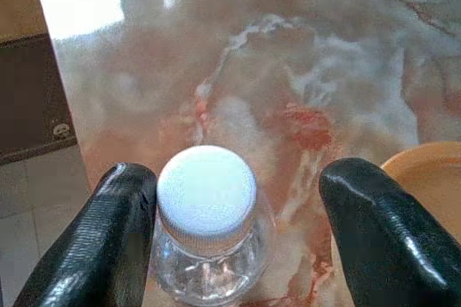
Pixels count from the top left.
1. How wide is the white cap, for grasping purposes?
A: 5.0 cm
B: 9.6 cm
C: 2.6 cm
C
